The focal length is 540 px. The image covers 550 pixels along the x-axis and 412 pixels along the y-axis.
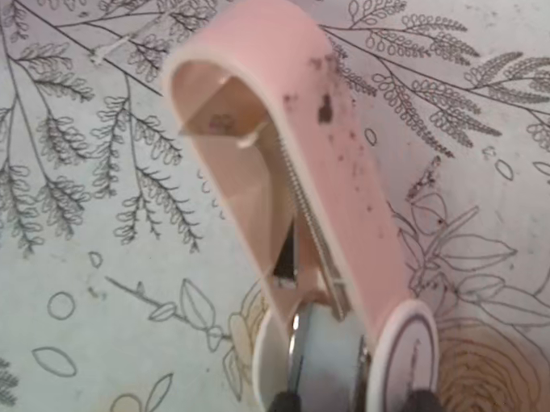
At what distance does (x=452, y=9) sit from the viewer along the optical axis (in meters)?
0.14

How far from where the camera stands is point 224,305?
13.5cm

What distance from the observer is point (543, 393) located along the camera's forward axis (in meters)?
0.12

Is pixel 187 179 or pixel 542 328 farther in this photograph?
pixel 187 179

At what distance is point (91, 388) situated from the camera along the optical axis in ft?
0.45

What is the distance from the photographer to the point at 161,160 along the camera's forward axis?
0.481 ft

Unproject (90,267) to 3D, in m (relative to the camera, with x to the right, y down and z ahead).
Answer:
(-0.043, 0.013, 0.143)

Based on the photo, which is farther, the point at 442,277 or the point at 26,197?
the point at 26,197

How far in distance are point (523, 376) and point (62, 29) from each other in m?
0.15

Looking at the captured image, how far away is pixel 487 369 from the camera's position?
12.1cm

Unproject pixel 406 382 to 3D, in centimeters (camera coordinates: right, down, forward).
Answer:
(2.3, 2.7, 9.3)

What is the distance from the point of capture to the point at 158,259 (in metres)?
0.14

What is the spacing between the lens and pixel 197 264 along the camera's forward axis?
0.14 metres

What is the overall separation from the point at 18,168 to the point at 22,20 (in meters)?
0.04

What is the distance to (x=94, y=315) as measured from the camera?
0.14 meters

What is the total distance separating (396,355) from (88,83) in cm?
11.1

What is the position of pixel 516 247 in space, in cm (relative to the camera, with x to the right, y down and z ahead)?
(5.8, 0.9, 12.5)

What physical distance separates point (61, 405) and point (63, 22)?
9.6cm

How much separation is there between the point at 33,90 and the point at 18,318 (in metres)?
0.06

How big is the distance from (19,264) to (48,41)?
0.193 ft
